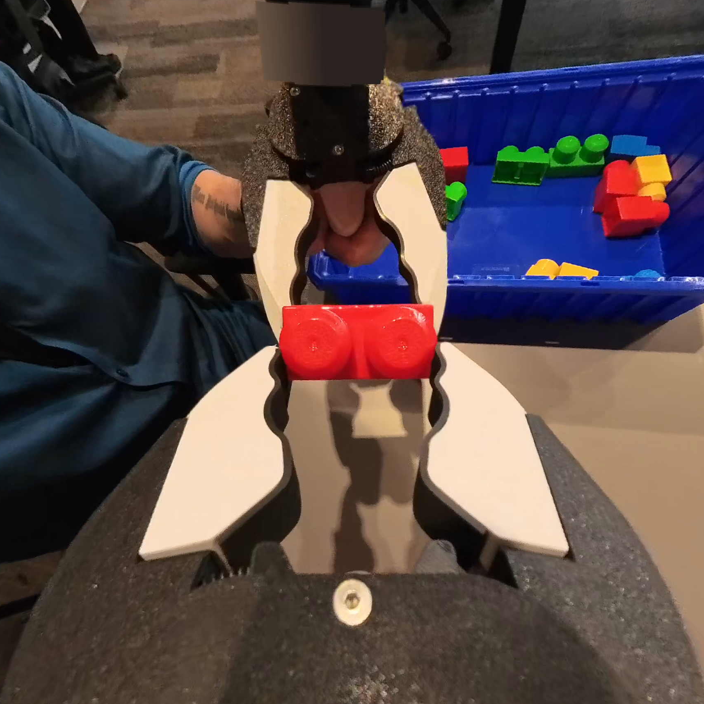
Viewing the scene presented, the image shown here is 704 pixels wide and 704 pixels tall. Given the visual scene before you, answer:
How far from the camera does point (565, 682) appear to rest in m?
0.039

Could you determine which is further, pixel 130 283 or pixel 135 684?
pixel 130 283

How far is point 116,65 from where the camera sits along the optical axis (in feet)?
6.716

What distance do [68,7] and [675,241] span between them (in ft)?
9.174

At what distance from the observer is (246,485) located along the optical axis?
0.071m

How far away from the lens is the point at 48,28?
1.846 meters

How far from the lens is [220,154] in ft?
5.784

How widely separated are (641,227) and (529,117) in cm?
19.1

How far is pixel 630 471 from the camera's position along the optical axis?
32.6 cm

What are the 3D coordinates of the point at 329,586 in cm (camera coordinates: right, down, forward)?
(-0.4, 3.7, 5.0)

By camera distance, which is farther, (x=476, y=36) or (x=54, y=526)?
(x=476, y=36)

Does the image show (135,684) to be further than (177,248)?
No

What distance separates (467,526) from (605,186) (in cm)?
50.1

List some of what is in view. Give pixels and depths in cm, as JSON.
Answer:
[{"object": "red two-stud block", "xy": [356, 343], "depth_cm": 13.1}]

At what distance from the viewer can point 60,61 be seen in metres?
1.964

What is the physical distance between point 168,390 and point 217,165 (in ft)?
5.652

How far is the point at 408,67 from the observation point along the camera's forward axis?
172.4 centimetres

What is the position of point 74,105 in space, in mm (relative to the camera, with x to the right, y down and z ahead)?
(-1637, -1443, 2087)
